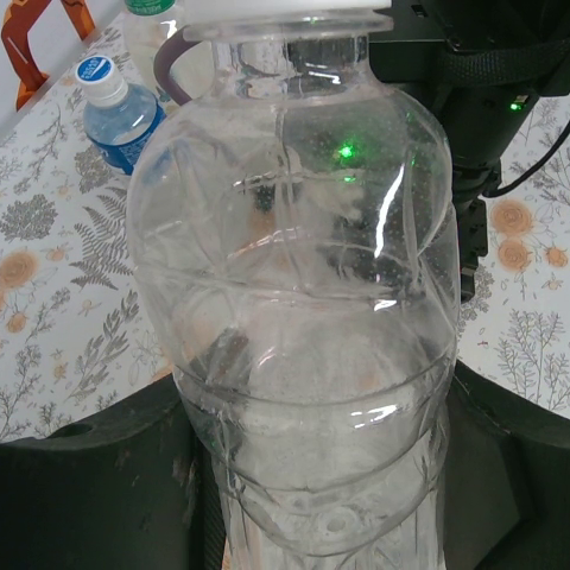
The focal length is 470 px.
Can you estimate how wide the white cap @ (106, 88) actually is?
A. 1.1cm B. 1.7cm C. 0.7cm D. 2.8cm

D. 2.8cm

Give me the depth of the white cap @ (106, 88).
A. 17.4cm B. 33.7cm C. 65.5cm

B. 33.7cm

